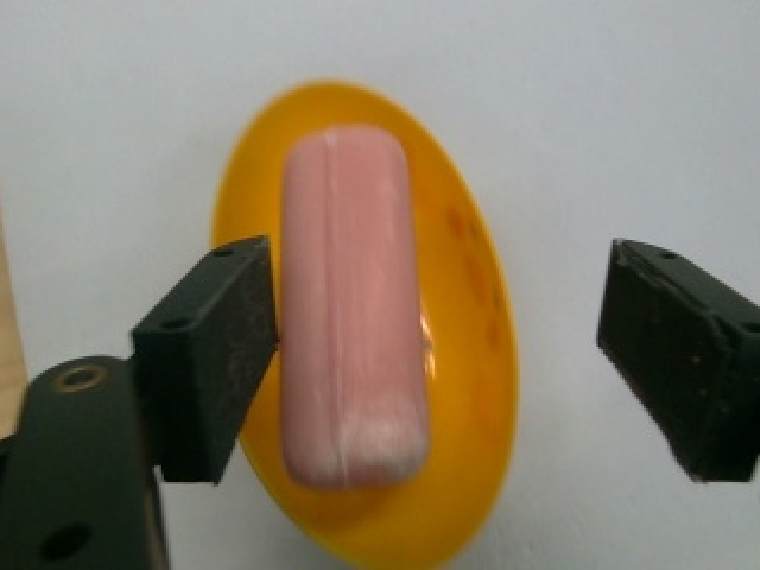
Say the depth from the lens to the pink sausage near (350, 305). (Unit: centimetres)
Roughly 10.5 centimetres from the viewpoint.
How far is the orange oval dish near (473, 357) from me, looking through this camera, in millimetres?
142 millimetres.
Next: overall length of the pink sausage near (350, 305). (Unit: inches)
Looks like 3.0 inches.
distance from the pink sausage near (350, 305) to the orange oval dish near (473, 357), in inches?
They're about 2.0 inches apart.
